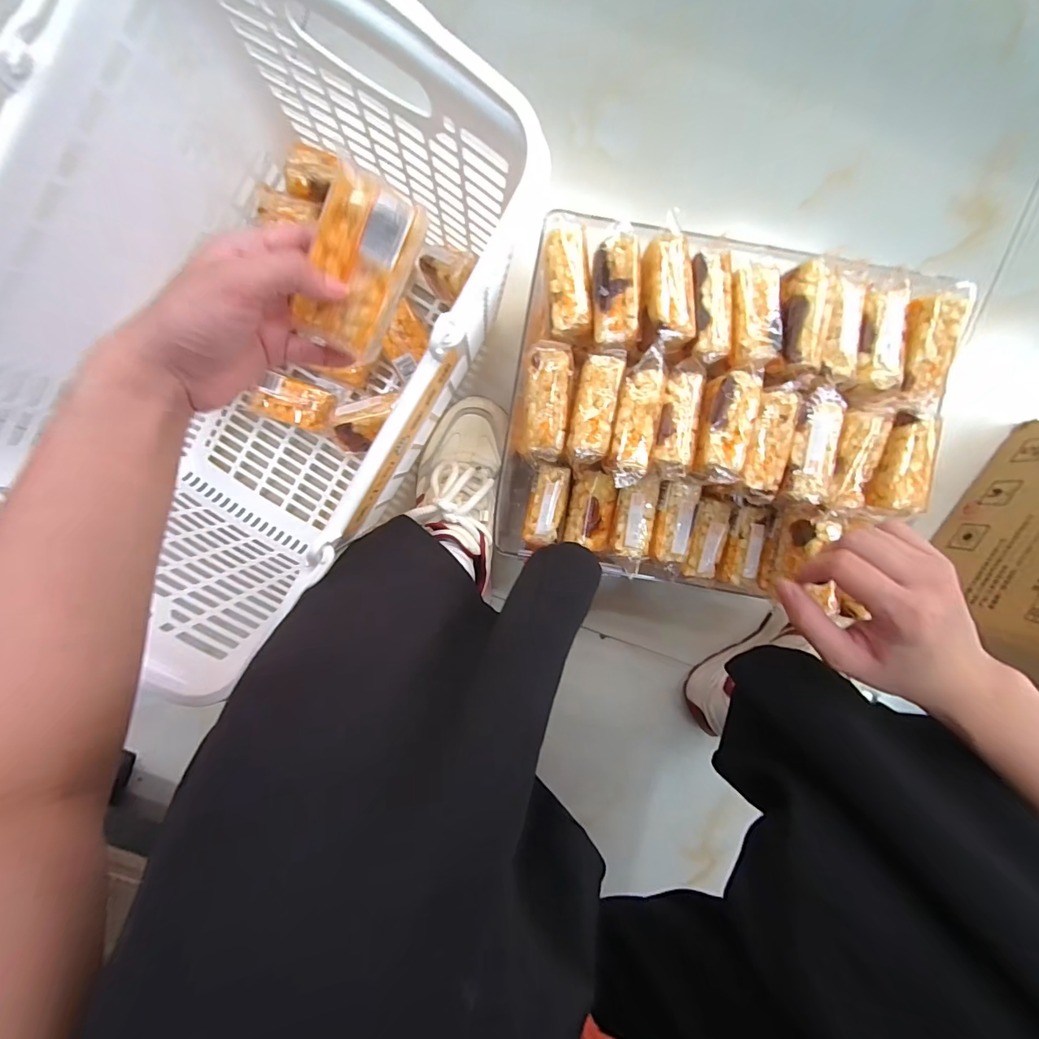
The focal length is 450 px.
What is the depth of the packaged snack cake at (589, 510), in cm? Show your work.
Endpoints: (598, 469), (583, 546)
Real size ≈ 7.3 cm
Size in pixels = √((598 − 583)² + (546 − 469)²) = 78 px
Depth = focal length × real size ÷ size in pixels = 450 × 7.3 ÷ 78 = 42.1 cm
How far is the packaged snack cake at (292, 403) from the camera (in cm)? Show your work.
Endpoints: (249, 398), (328, 426)
Real size ≈ 9.1 cm
Size in pixels = √((328 − 249)² + (426 − 398)²) = 84 px
Depth = focal length × real size ÷ size in pixels = 450 × 9.1 ÷ 84 = 48.8 cm
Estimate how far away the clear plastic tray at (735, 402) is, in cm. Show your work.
Endpoints: (517, 378), (938, 451)
Real size ≈ 35.9 cm
Size in pixels = √((938 − 517)² + (451 − 378)²) = 427 px
Depth = focal length × real size ÷ size in pixels = 450 × 35.9 ÷ 427 = 37.8 cm
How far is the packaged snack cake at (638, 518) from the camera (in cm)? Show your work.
Endpoints: (643, 477), (626, 574)
Real size ≈ 9.1 cm
Size in pixels = √((643 − 626)² + (574 − 477)²) = 98 px
Depth = focal length × real size ÷ size in pixels = 450 × 9.1 ÷ 98 = 41.8 cm
